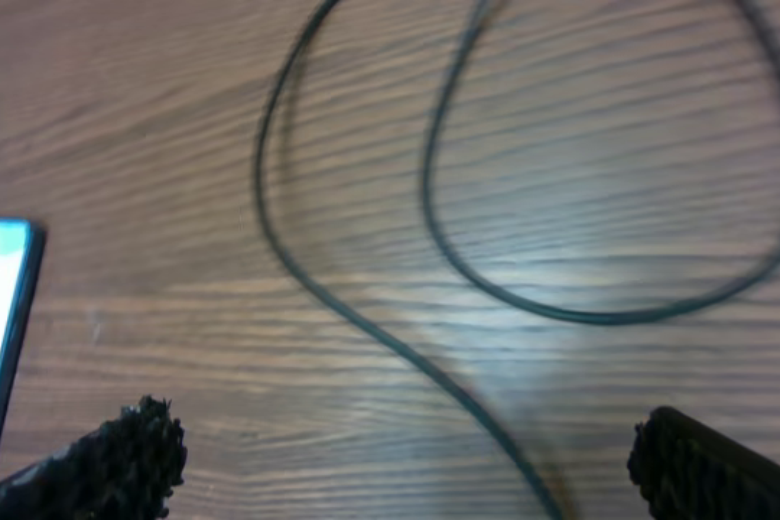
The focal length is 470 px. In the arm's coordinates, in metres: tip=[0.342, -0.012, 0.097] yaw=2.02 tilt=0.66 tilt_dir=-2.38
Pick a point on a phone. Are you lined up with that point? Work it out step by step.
Phone: pixel (0, 240)
Going straight down, the gripper lands at: (477, 388)
Offset right in the picture ≈ -0.277 m
Offset up in the picture ≈ 0.076 m
Picture right, in the arm's axes = (cos(yaw), sin(yaw)) = (cos(2.02), sin(2.02)) = (-0.434, 0.901)
Picture up, in the arm's axes = (-sin(yaw), cos(yaw)) = (-0.901, -0.434)
Move = offset right · picture right + offset up · picture up = -0.277 · (-0.434, 0.901) + 0.076 · (-0.901, -0.434) = (0.052, -0.283) m
Goal = tip + move = (0.342, -0.012) + (0.052, -0.283) = (0.394, -0.295) m
Length of the move = √(0.052² + (-0.283)²) = 0.288 m
Lined up (within 0.02 m)? 0.288 ≥ 0.02, so no
